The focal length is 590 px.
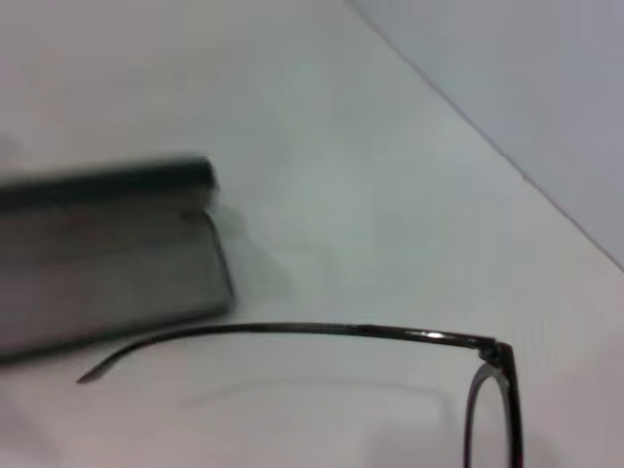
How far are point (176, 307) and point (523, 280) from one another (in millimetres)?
239

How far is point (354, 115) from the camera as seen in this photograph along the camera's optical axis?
48.7 cm

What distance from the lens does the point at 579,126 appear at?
1.373 feet

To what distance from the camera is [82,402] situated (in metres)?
0.327

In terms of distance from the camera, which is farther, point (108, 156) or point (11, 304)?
point (108, 156)

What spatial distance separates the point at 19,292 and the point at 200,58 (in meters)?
0.247

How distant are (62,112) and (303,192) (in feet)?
0.616

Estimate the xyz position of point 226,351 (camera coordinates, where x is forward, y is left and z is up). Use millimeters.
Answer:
(355, 55, -70)

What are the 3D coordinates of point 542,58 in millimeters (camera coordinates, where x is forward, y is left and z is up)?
(419, -157, 125)

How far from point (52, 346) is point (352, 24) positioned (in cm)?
37.8

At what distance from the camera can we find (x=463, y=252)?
0.427 meters

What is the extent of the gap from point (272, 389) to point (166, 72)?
27.6 centimetres

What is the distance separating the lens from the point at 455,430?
1.152 feet

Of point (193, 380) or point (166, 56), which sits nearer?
point (193, 380)

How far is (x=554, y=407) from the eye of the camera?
14.55 inches

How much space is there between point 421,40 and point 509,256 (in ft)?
0.674

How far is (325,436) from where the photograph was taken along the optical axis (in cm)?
33.7

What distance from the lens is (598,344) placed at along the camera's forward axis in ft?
1.313

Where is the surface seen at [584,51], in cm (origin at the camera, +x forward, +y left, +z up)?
(39.0, -17.4, 12.1)

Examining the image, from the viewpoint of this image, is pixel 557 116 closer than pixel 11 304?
No

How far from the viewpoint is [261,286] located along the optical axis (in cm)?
38.6
